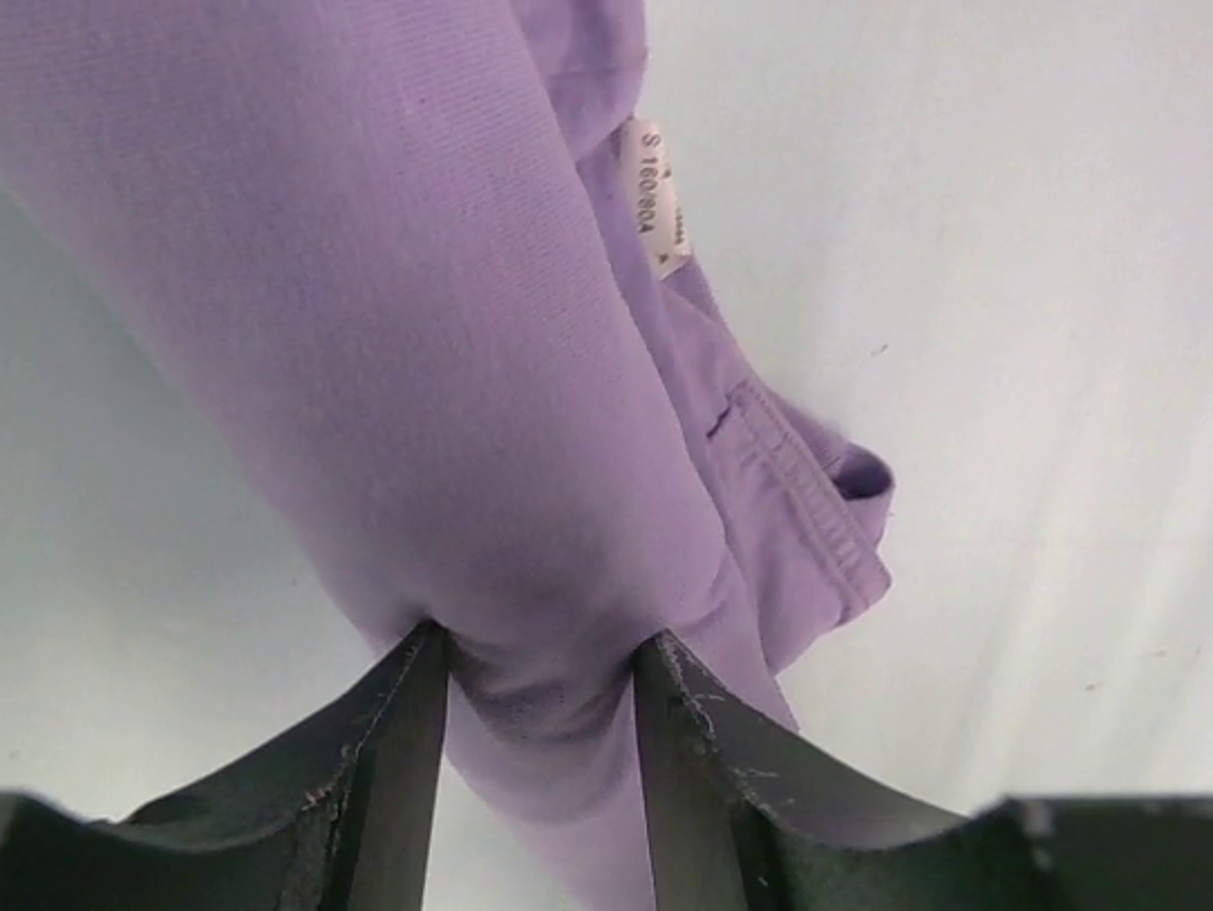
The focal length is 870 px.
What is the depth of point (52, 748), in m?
0.156
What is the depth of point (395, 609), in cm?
14.9
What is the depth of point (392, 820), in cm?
9.6
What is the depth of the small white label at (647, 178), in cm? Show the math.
Actual size ≈ 3.3 cm
Endpoints: (633, 122), (672, 272)
Size in the image = √((672 - 633)² + (272 - 122)²) = 155 px
Distance = focal length × actual size / size in the image = 870 × 3.3 / 155 = 18.5 cm
